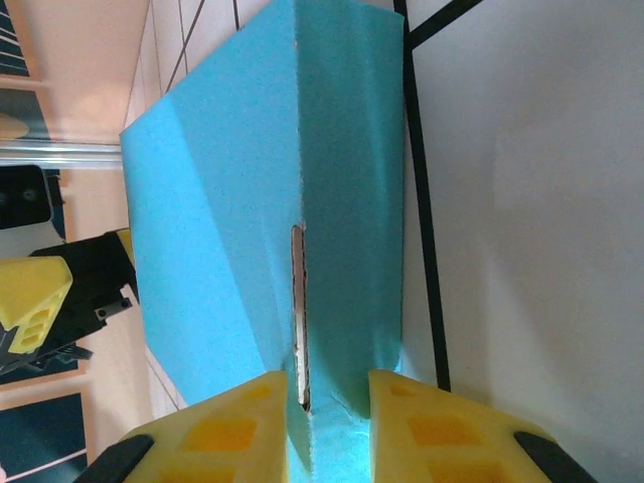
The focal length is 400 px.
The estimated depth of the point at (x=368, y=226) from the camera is 8.4 cm.
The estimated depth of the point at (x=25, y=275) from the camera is 20.6 cm.
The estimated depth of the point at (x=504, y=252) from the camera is 7.3 cm.
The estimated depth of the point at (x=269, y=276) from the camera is 9.5 cm.
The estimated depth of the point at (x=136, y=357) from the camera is 78.0 cm.
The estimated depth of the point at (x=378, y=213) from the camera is 8.6 cm.
